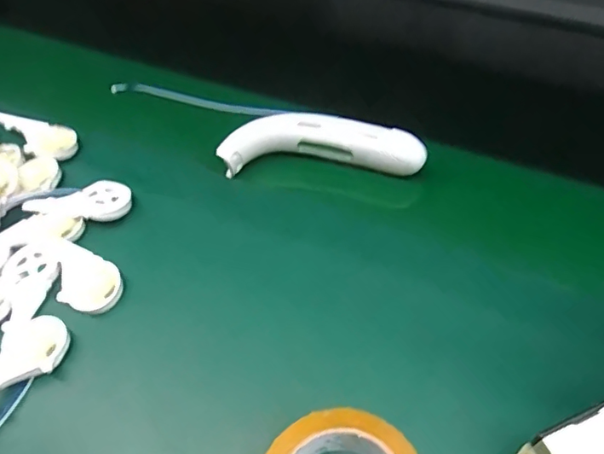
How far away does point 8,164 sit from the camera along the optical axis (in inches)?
21.04

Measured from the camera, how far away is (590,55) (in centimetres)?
125.1

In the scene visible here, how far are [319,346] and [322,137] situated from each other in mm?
207

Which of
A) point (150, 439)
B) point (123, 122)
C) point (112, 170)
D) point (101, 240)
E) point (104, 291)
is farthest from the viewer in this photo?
point (123, 122)

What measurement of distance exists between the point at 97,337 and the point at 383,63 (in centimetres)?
118.6

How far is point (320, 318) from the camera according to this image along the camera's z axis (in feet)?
1.448

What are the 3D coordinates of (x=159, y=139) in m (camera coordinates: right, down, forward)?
(-0.156, -0.096, 0.571)

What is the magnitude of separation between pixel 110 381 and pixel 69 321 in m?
0.065

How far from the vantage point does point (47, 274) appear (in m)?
0.455

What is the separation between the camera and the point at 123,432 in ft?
1.277

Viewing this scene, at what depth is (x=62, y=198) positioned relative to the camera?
19.77 inches

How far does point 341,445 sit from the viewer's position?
0.362 m

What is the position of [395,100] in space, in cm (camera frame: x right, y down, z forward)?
(26.7, -36.0, 147.0)

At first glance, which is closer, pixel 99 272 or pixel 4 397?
pixel 4 397

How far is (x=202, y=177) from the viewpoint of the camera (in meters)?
0.523

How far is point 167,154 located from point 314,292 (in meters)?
0.225

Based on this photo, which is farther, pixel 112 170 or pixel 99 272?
pixel 112 170

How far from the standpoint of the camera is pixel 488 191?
0.513 meters

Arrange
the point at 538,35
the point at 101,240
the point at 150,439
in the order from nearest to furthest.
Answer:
the point at 150,439 → the point at 101,240 → the point at 538,35

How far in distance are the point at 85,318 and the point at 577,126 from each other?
1.330 meters

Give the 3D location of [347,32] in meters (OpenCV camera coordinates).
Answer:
(0.120, -0.516, 1.374)

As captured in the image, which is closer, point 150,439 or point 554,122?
point 150,439
